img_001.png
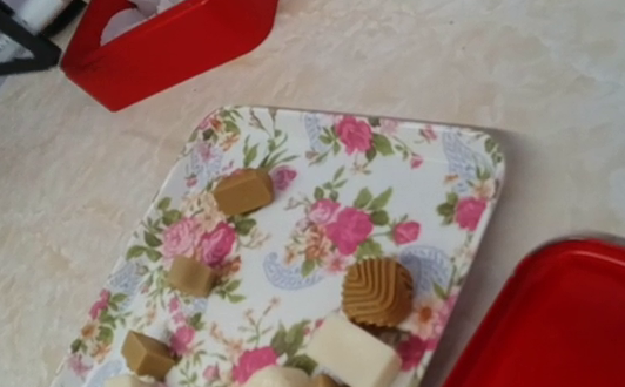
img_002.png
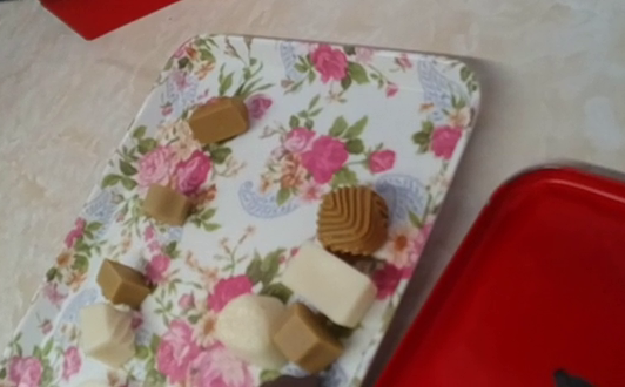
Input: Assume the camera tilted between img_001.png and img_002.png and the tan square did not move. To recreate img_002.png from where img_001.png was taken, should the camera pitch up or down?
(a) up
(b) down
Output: (b)
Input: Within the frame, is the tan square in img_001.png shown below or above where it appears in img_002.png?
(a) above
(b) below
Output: (b)
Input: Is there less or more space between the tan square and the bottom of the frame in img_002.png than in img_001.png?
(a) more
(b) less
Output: (a)
